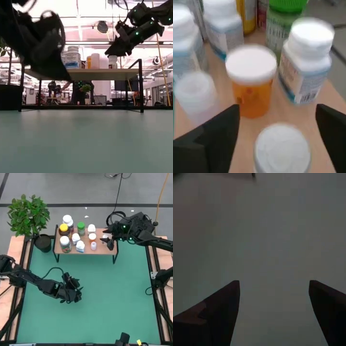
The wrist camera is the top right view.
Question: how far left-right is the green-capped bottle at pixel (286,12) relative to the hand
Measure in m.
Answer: 0.016 m to the right

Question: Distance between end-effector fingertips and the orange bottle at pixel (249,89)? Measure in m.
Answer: 0.037 m

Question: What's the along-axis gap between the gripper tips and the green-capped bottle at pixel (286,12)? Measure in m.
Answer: 0.098 m

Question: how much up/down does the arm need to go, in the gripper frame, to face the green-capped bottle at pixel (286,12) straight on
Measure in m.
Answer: 0.063 m up

